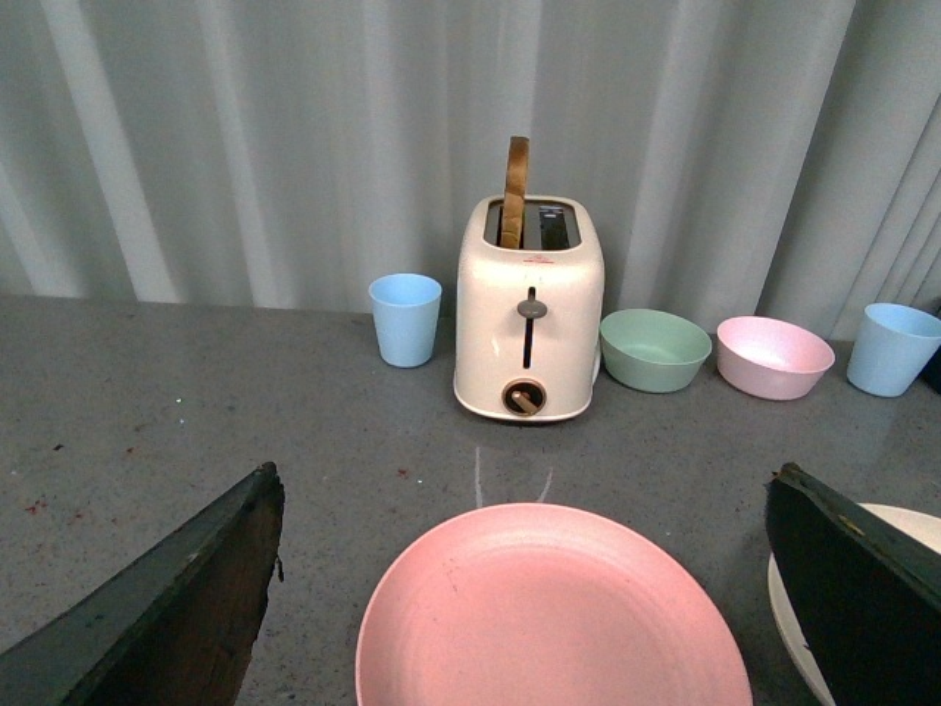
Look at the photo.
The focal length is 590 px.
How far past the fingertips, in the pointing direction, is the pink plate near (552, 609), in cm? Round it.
~18 cm.
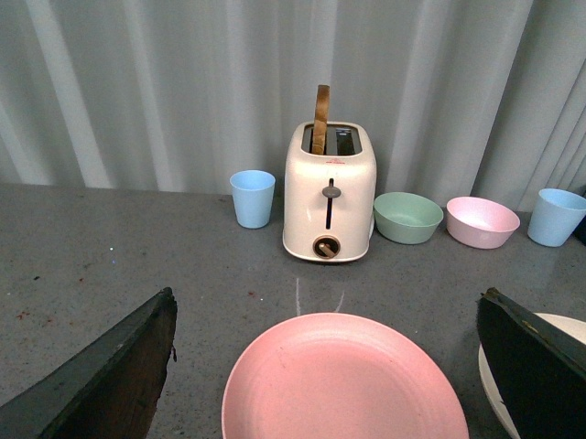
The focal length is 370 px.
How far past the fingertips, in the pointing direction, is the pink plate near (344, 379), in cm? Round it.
~18 cm.
